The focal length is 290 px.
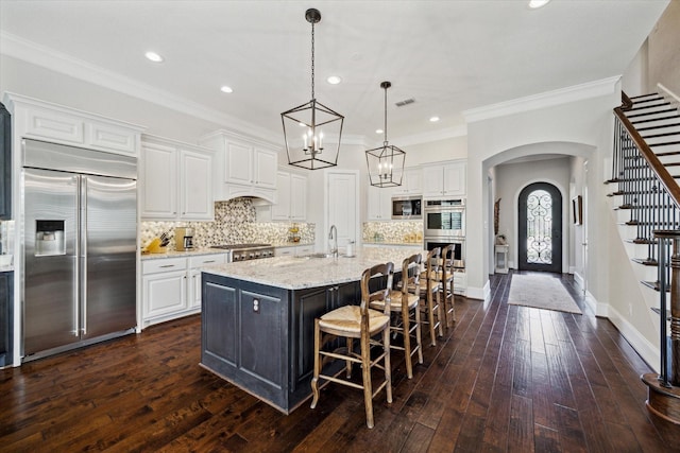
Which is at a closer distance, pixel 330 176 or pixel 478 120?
pixel 478 120

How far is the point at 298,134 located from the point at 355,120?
4.85ft

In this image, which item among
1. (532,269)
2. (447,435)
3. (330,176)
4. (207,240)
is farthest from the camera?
(532,269)

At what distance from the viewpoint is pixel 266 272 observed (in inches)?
95.1

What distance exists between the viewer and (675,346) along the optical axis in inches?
81.3

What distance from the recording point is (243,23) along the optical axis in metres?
2.88

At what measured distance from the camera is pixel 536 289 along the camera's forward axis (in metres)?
5.88

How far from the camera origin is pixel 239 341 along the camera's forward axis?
237 cm

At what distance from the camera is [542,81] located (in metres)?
4.02

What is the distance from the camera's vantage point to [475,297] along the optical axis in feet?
16.8

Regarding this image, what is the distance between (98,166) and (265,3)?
8.13 ft

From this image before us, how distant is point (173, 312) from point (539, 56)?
5.60 m

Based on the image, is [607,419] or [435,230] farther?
[435,230]

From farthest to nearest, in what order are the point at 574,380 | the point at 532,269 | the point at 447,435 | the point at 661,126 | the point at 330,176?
the point at 532,269, the point at 330,176, the point at 661,126, the point at 574,380, the point at 447,435

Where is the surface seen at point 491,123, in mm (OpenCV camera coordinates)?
(2562, -1744, 4926)

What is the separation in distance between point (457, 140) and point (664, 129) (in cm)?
287

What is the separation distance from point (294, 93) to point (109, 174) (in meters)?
2.62

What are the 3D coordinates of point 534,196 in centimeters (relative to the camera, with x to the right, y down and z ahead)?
(565, -86, 843)

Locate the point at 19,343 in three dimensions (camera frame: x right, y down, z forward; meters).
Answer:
(-3.03, 1.11, 2.76)

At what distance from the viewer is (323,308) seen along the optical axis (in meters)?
2.34

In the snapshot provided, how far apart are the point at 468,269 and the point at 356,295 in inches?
130

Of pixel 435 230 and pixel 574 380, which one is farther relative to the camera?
pixel 435 230

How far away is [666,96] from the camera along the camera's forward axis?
375cm
